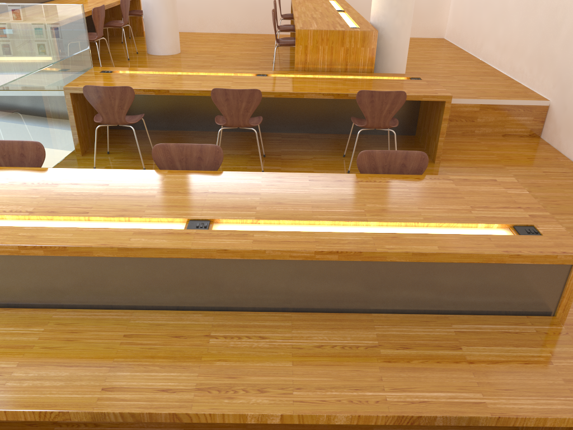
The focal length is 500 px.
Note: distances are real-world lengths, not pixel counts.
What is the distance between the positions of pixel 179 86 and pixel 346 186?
2224 mm

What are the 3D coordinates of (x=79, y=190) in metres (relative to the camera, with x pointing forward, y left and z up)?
(2.38, 0.99, 0.12)

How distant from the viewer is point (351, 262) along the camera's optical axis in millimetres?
2007

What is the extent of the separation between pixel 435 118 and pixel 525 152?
3.33 feet

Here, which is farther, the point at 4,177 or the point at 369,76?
the point at 369,76

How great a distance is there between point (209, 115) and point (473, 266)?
3.46 m

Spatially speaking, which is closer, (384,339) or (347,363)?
(347,363)

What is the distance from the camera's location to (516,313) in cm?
214

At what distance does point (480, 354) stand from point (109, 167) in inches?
129

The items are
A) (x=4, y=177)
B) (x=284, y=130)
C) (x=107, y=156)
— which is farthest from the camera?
(x=284, y=130)

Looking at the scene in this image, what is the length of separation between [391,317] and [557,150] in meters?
3.53

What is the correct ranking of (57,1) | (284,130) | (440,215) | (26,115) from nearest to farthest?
(440,215) → (26,115) → (284,130) → (57,1)

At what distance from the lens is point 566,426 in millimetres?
1687

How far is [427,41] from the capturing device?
306 inches

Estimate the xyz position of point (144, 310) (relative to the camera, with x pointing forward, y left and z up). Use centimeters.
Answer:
(210, 60, -40)

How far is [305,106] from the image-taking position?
15.9 ft

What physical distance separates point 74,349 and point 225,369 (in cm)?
59

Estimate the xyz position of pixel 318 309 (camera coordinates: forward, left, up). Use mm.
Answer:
(2122, -135, -403)

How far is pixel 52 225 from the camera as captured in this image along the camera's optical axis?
213 cm

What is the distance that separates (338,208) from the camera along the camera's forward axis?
7.48 feet

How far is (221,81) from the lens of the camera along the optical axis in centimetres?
431

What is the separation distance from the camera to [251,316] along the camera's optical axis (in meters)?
2.08

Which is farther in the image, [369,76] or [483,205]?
[369,76]
